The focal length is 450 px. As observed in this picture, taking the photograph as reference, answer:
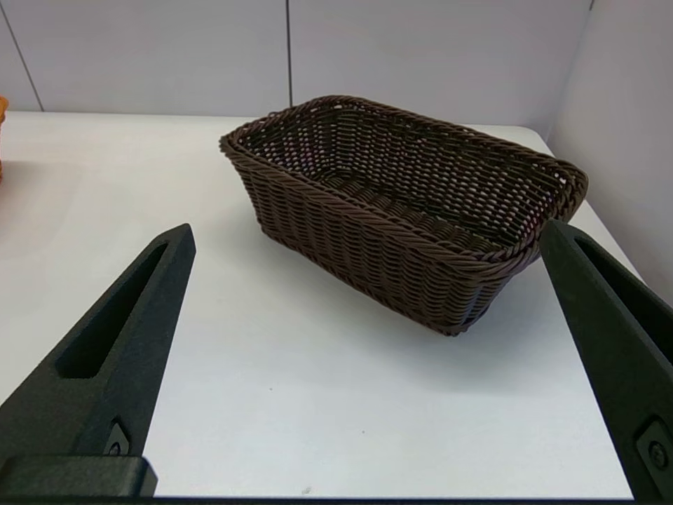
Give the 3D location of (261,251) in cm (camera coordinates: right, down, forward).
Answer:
(-7.2, -0.1, 43.1)

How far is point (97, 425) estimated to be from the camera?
68 mm

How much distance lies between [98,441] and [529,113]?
70.5 centimetres

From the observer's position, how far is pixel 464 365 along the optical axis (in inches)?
12.85

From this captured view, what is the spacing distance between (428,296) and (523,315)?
0.092m

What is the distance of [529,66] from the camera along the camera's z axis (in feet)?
2.020

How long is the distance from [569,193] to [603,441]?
18.8cm

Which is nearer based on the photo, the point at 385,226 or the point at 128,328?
the point at 128,328

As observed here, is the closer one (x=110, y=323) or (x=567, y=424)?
(x=110, y=323)

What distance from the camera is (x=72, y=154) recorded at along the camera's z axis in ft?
1.937

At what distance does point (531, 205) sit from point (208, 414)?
322 millimetres

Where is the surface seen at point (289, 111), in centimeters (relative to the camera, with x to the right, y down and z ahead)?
(-4.8, -14.3, 46.1)

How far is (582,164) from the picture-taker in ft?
1.874

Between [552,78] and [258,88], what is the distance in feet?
1.342

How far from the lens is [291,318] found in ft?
1.185

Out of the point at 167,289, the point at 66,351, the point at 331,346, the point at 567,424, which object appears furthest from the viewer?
the point at 331,346

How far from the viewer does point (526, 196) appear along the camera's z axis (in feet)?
1.359

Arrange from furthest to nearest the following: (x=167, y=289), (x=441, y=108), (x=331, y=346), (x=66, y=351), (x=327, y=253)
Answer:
(x=441, y=108)
(x=327, y=253)
(x=331, y=346)
(x=167, y=289)
(x=66, y=351)

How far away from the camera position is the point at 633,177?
475 mm

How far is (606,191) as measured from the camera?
1.705 ft

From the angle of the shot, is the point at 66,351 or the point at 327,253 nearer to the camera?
the point at 66,351

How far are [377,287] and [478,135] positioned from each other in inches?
7.17

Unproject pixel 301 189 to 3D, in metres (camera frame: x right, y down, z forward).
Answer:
(-0.028, -0.050, 0.356)
